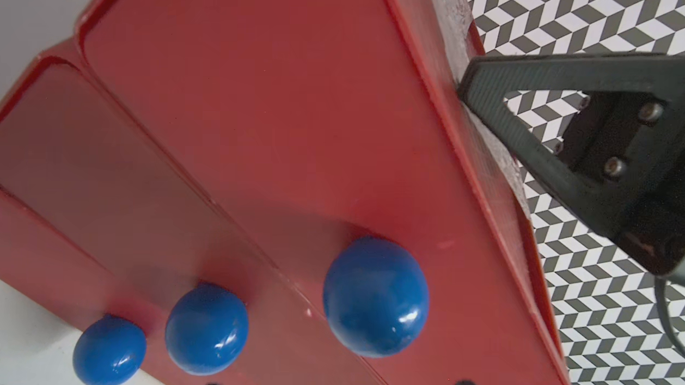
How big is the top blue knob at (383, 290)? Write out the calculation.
Real size ≈ 3.3 cm
Opposite edges: (336, 337), (415, 259)
Size in the image = √((415 − 336)² + (337 − 259)²) = 111 px
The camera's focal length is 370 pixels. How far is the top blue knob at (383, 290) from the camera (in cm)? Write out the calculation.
Distance = focal length × real size ÷ size in the image = 370 × 3.3 ÷ 111 = 11.0 cm
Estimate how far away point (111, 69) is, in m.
0.092
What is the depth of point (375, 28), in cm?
7.7
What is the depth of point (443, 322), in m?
0.139
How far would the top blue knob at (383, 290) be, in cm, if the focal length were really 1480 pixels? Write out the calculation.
Distance = focal length × real size ÷ size in the image = 1480 × 3.3 ÷ 111 = 44.0 cm
